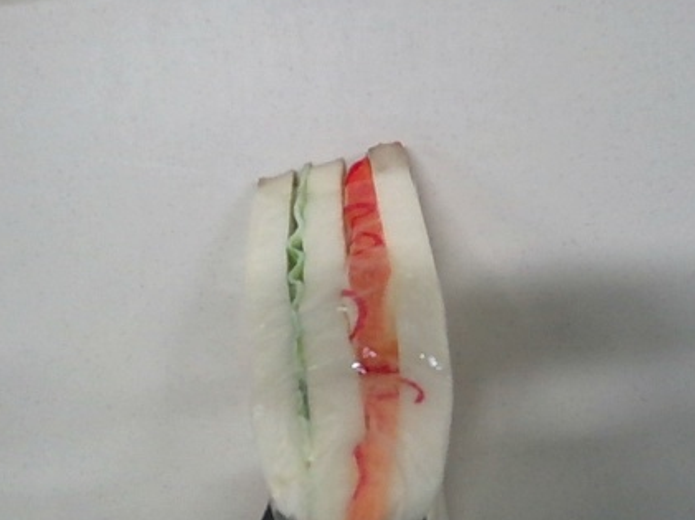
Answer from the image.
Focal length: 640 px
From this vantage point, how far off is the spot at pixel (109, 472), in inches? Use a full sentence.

The spot at pixel (109, 472) lies at roughly 8.8 inches from the camera.

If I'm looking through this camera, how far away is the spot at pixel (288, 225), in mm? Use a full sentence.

Measured from the camera, the spot at pixel (288, 225) is 178 millimeters away.

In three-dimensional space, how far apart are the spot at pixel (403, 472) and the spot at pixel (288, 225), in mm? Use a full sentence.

The spot at pixel (403, 472) and the spot at pixel (288, 225) are 78 millimeters apart.

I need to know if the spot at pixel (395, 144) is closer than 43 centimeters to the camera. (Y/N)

Y

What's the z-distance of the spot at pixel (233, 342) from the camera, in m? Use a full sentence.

The spot at pixel (233, 342) is at a depth of 0.214 meters.

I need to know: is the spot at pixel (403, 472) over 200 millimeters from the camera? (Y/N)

N

